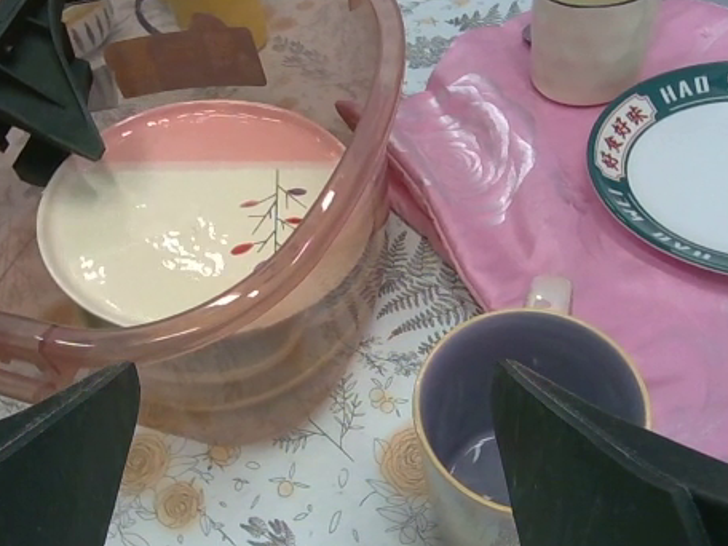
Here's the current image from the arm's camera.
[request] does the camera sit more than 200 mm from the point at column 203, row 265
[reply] yes
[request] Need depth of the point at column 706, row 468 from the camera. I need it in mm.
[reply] roughly 86 mm
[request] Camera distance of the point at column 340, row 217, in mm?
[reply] roughly 260 mm
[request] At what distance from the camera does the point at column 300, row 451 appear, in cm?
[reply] roughly 36.3 cm
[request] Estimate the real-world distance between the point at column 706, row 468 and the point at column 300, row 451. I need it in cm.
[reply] roughly 30.0 cm
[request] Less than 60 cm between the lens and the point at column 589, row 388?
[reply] yes
